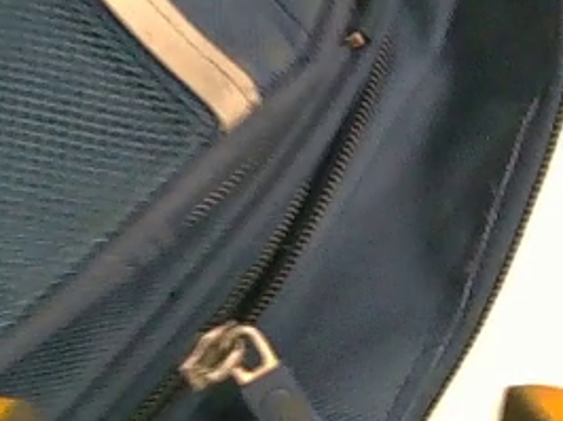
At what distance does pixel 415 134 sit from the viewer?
173 mm

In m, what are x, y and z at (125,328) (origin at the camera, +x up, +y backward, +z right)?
(-0.019, -0.139, -0.026)

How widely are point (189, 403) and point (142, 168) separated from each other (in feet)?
0.155

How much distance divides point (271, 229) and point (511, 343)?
81mm

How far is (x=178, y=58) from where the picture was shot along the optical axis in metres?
0.135

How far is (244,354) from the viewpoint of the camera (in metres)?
0.153

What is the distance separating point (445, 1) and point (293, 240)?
0.062 metres

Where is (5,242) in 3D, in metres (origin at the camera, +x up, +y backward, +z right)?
(-0.005, -0.127, -0.043)

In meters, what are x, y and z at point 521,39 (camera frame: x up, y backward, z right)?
(0.035, -0.166, 0.049)

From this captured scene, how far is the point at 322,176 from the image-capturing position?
16.2 cm

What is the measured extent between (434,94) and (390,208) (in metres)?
0.026

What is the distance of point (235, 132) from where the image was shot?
5.43 inches

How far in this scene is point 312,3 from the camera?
0.149 metres

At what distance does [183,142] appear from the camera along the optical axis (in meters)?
0.133

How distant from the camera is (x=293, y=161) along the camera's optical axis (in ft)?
0.500

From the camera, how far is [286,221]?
0.159m

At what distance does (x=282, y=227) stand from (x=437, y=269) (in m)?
0.033
